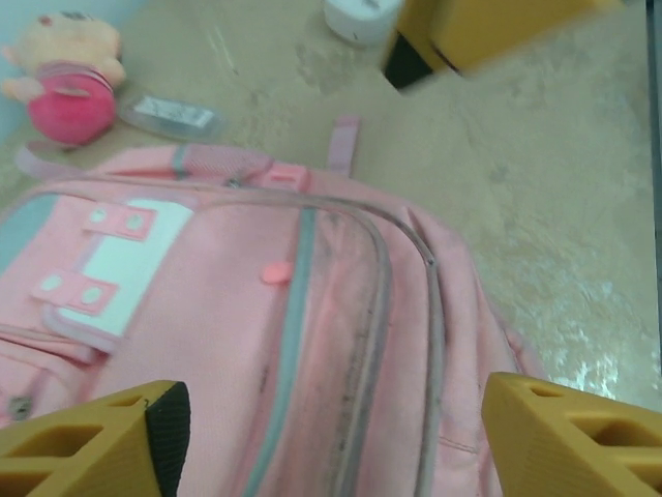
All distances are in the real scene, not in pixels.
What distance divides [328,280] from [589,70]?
1.321 ft

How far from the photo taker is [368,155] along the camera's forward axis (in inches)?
16.03

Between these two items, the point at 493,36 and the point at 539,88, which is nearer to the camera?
the point at 493,36

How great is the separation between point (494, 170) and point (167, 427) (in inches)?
14.36

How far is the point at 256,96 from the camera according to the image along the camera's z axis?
486mm

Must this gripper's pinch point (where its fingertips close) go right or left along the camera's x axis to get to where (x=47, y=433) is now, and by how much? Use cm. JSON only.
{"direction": "left", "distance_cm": 5.1}

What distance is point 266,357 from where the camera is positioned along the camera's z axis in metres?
0.216

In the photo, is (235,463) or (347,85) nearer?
(235,463)

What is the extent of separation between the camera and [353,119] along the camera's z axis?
0.440 meters

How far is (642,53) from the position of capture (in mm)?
435

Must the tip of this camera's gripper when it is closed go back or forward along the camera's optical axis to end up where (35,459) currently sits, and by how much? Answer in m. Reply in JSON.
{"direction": "back", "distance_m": 0.032}

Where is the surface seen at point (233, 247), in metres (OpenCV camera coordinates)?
(-0.060, 0.000, 0.259)

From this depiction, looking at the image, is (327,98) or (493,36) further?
(327,98)

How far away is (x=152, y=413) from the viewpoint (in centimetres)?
7.8

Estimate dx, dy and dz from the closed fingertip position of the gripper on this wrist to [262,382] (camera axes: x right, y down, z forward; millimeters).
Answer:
(-36, 35, 117)

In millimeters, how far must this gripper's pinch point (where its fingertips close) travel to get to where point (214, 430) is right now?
133

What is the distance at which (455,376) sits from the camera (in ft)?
0.655

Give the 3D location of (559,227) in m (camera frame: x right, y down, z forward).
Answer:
(0.192, -0.018, 0.334)

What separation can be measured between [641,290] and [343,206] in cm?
23.3

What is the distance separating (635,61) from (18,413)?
616mm

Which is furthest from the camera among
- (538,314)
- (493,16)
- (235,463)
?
(538,314)

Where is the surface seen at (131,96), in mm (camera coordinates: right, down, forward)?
(-253, -196, 521)

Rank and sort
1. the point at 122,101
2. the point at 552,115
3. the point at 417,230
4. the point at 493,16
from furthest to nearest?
the point at 122,101
the point at 552,115
the point at 417,230
the point at 493,16

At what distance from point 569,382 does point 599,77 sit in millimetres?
336

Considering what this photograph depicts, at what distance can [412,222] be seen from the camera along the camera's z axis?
246mm

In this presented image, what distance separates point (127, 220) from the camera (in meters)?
0.298

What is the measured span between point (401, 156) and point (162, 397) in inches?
14.04
